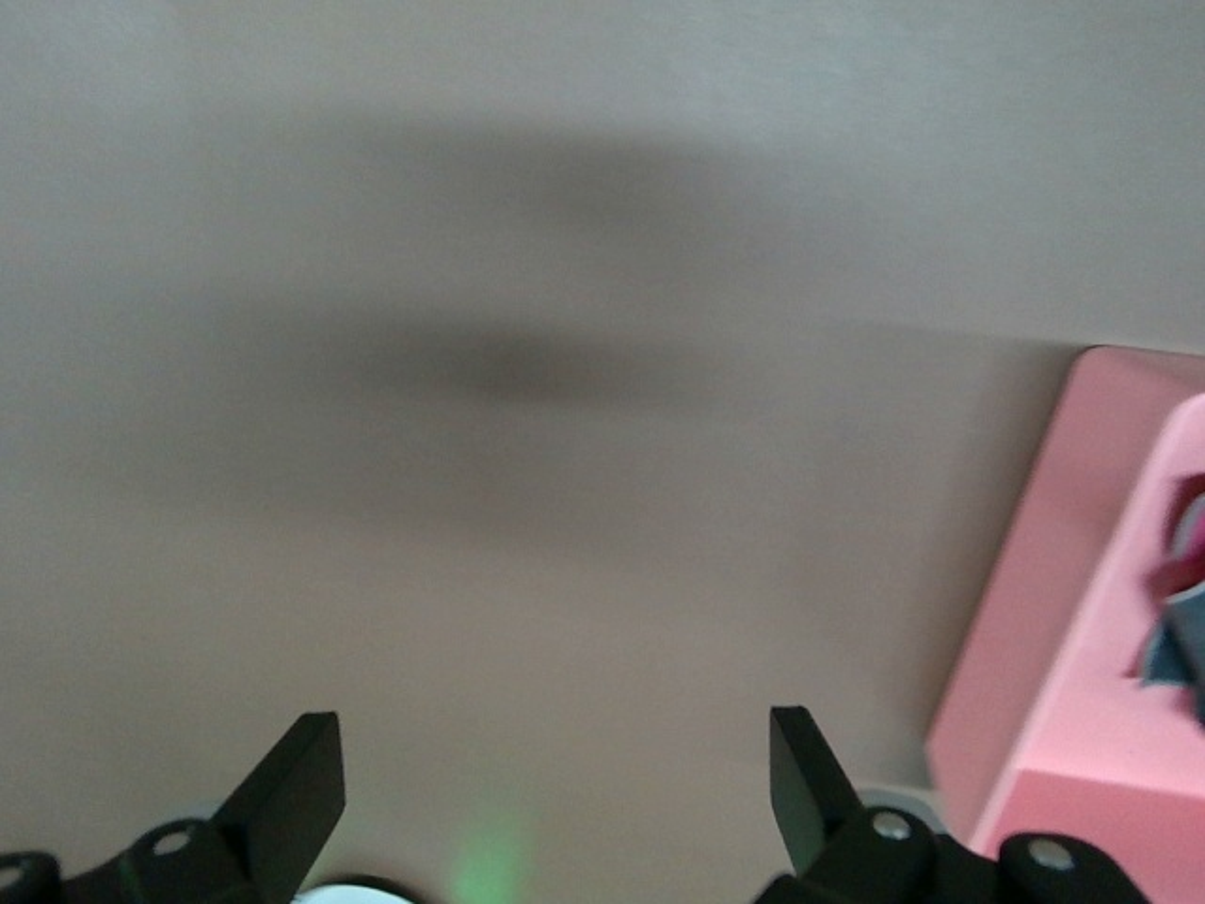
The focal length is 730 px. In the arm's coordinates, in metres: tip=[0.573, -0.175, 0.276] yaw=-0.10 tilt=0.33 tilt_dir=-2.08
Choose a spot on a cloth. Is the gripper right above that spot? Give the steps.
Cloth: pixel (1177, 599)
Spot straight below the gripper: (649, 363)
Offset right in the image ~ 0.304 m
Offset up in the image ~ -0.120 m
Image right, in the arm's axes = (cos(yaw), sin(yaw)) = (cos(-0.10), sin(-0.10)) = (0.995, -0.100)
Image up, in the arm's axes = (-sin(yaw), cos(yaw)) = (0.100, 0.995)
Move = offset right * image right + offset up * image up = 0.304 * (0.995, -0.100) + (-0.120) * (0.100, 0.995) = (0.290, -0.150) m
New position = tip + move = (0.573, -0.175) + (0.290, -0.150) = (0.863, -0.325) m
Length of the move = sqrt(0.290**2 + (-0.150)**2) = 0.326 m
Lined up (within 0.02 m)? 0.326 >= 0.02, so no
